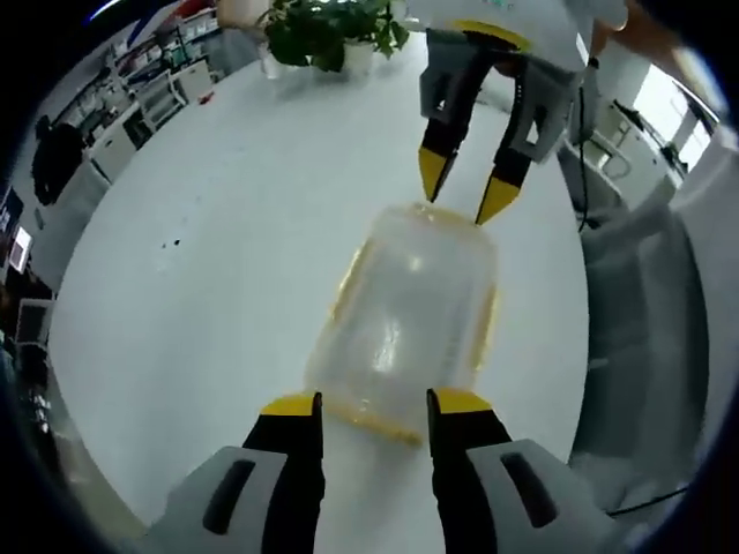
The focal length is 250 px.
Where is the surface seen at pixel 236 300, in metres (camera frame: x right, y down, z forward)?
(-0.156, 0.025, 0.243)

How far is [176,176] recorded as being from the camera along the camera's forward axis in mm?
347

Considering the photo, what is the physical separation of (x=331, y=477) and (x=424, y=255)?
0.251 meters

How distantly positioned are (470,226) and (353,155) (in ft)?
0.664

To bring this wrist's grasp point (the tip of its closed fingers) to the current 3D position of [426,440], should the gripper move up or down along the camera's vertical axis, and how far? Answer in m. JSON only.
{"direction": "down", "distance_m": 0.100}

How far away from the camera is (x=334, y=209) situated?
0.294 meters

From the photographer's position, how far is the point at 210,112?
1.525 feet

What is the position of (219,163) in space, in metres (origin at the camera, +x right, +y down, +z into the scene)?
(-0.285, -0.211, 0.348)

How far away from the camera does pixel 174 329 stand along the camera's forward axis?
225mm

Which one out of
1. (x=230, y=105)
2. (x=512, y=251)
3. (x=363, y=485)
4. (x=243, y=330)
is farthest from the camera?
(x=230, y=105)

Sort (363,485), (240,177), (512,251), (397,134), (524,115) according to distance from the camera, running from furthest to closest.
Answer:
(397,134) > (240,177) > (512,251) > (363,485) > (524,115)

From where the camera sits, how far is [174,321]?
0.751ft

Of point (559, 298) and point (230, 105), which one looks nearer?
point (559, 298)

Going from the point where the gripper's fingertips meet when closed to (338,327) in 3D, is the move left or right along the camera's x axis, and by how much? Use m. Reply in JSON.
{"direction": "left", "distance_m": 0.033}

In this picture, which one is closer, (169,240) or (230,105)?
(169,240)

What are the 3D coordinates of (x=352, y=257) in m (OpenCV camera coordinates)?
(-0.025, -0.022, 0.266)

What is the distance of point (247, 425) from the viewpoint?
7.44 inches

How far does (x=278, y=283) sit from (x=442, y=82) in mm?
239

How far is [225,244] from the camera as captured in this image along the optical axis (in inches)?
10.79

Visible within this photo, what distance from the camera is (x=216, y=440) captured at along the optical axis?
17.7 centimetres

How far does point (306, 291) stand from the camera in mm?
249

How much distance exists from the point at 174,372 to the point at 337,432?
8.14 inches

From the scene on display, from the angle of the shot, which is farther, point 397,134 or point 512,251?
point 397,134

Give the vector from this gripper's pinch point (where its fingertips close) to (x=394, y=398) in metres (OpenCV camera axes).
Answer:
(0.020, 0.060, 0.082)

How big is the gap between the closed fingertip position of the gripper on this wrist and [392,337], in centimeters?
10.8

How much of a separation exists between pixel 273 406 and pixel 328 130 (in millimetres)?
427

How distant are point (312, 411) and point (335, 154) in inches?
14.04
